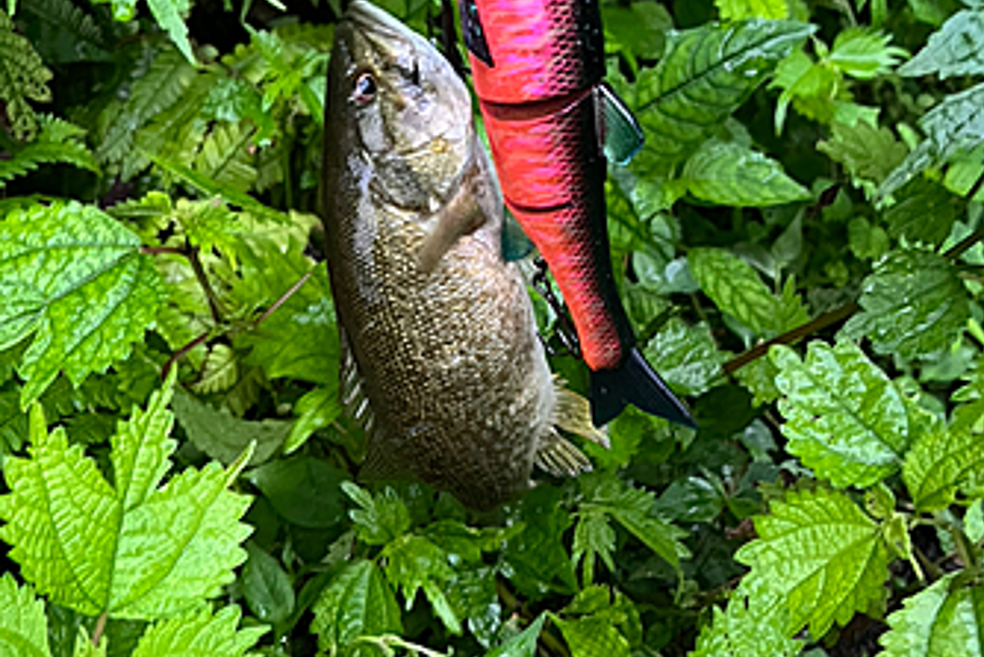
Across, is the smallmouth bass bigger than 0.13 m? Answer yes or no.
no
